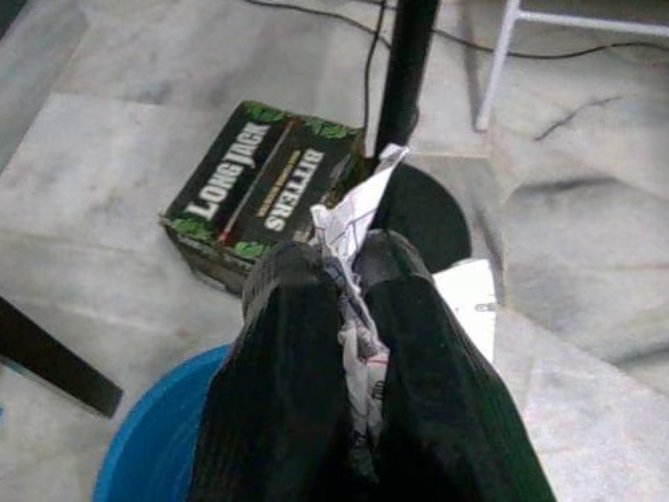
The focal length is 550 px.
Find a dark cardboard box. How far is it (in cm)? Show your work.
Position in the image: (274, 162)
Endpoints: (206, 273), (313, 116)
Size in the image = √((313 - 206)² + (273 - 116)²) = 190 px
True size ≈ 24.7 cm
Distance from the camera = focal length × true size / size in the image = 550 × 24.7 / 190 = 71.5 cm
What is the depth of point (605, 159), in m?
0.85
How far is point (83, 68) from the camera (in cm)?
97.9
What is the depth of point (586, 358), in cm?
70.3
